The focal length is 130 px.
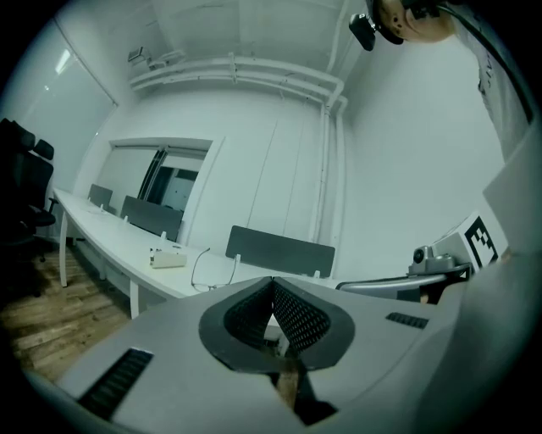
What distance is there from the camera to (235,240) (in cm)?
91.5

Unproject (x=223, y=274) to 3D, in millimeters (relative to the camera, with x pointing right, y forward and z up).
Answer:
(-233, 582, -291)

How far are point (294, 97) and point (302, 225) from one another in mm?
1834

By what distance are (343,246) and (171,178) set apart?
2020 millimetres

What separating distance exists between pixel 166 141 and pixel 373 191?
2368 millimetres

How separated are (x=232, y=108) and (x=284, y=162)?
3.443 feet

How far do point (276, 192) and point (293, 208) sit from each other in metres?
0.212

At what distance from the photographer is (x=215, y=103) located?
1314 millimetres

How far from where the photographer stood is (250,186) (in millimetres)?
1138

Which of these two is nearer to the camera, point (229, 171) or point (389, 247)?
point (389, 247)

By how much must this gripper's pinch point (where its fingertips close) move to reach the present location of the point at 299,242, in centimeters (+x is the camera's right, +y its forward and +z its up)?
(20.3, 81.8, -15.0)

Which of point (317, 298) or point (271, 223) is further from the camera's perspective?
point (271, 223)

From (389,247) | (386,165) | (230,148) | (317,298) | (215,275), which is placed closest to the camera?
(317,298)

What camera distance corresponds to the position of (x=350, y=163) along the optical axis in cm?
124.9

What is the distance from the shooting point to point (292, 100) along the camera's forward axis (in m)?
1.445

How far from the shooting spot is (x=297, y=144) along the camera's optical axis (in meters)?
1.280

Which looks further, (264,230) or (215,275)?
(264,230)

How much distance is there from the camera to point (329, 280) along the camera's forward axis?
87.8 centimetres

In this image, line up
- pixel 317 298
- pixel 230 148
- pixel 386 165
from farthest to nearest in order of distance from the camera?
pixel 230 148 > pixel 386 165 > pixel 317 298

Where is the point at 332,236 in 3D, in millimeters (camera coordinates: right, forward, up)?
(528, 1034, -177)

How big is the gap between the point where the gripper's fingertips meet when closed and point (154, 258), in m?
0.524

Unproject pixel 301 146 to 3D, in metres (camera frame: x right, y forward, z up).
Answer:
(0.337, 1.281, 0.759)

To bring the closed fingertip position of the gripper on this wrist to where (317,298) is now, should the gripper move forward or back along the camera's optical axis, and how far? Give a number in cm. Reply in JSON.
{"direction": "back", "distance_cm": 4.2}

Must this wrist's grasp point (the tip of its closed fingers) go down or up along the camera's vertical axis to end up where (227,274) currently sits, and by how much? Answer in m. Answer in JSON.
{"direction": "down", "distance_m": 0.241}

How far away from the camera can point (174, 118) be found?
47.88 inches

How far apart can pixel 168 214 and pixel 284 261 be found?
3.339ft

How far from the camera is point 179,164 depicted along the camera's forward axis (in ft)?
4.328
